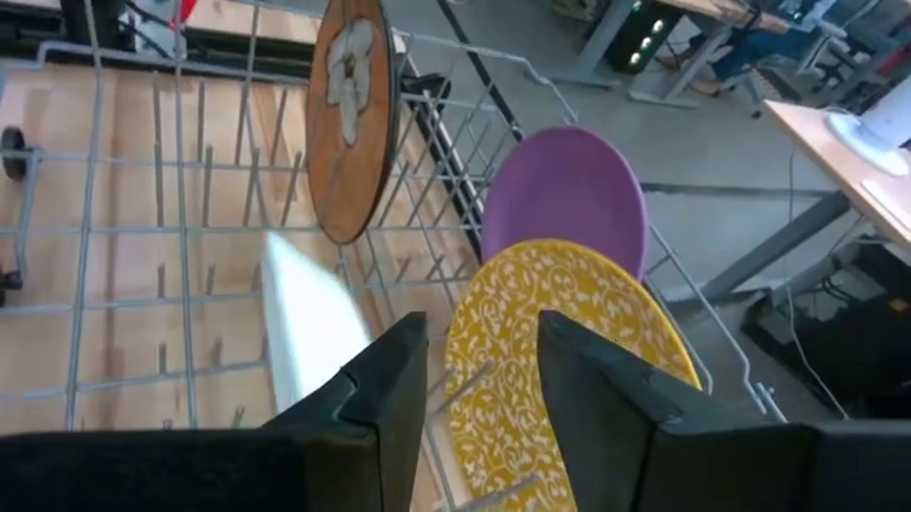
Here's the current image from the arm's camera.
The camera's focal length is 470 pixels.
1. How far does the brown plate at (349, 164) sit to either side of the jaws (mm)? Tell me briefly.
From here, 101 mm left.
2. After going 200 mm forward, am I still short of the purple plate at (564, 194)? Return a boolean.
True
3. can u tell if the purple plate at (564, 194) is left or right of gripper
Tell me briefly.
The purple plate at (564, 194)? right.
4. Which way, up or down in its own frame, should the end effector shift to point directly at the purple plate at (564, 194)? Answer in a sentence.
It's down.
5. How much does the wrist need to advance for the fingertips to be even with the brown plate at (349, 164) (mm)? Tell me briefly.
Close to 302 mm.
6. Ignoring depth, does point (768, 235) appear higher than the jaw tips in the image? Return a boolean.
True.
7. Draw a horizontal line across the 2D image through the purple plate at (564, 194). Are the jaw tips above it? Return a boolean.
False.
